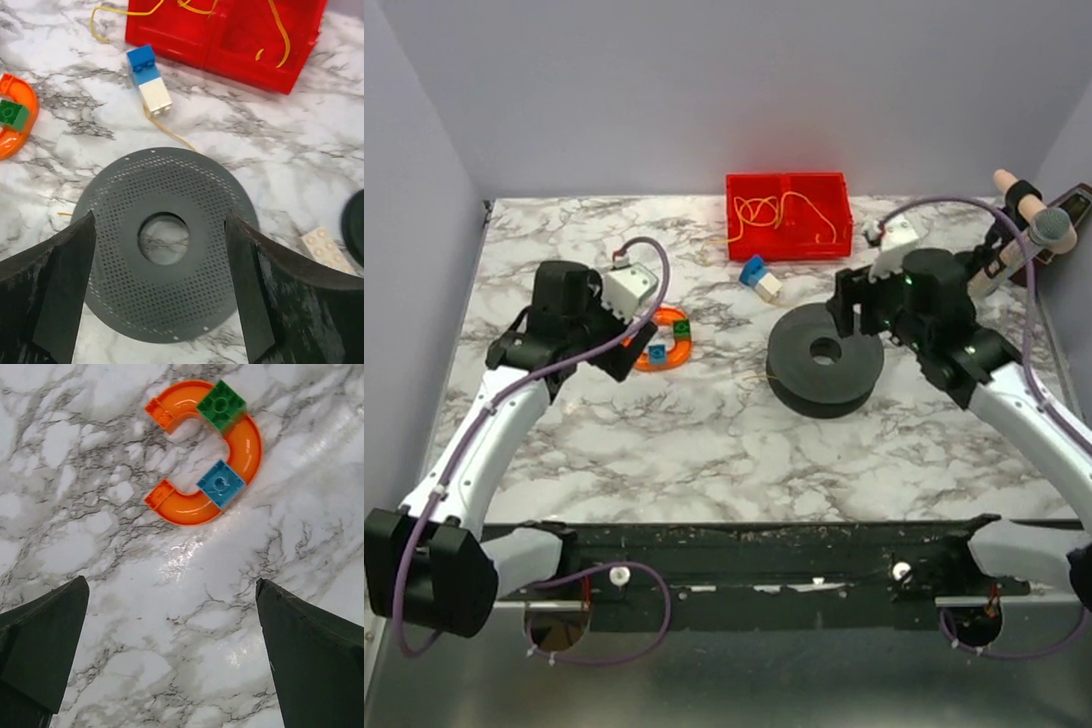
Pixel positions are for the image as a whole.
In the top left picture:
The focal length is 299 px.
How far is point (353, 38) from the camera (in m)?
0.447
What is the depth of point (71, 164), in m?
0.401
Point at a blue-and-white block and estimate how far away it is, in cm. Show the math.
Pixel: (152, 79)
Opposite edges: (136, 48), (159, 114)
Span in the image = √((159 - 136)² + (114 - 48)²) = 70 px
True span ≈ 8.5 cm
Distance = focal length × true span / span in the image = 299 × 8.5 / 70 = 36.3 cm
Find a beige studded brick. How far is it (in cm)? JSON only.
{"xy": [326, 249], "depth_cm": 34.6}
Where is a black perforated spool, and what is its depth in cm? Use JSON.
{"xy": [163, 187], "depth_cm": 32.2}
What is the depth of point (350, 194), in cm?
38.2
